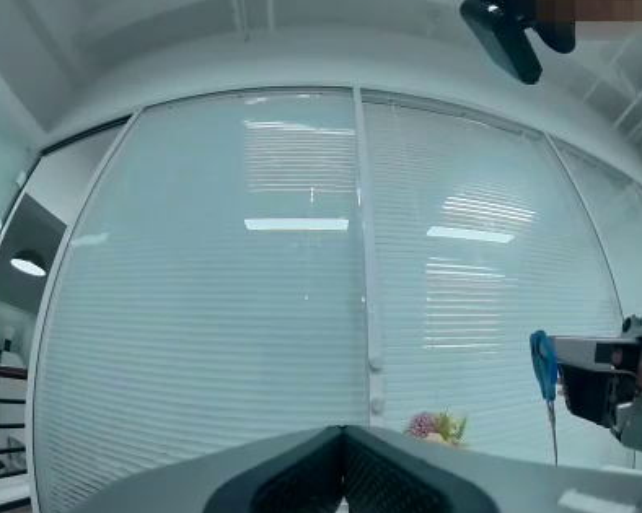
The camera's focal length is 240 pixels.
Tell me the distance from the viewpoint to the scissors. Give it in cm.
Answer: 18.2
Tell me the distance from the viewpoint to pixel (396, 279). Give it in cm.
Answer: 64.8
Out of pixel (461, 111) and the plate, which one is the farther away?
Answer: Not in this picture
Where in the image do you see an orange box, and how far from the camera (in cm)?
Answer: Not in the image
